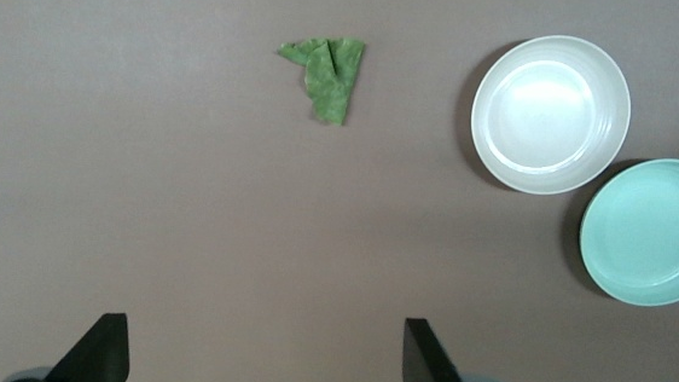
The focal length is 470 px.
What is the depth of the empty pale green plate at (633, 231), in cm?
63.8
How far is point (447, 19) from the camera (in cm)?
58.9
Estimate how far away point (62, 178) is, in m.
0.63
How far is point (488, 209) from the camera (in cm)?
62.6
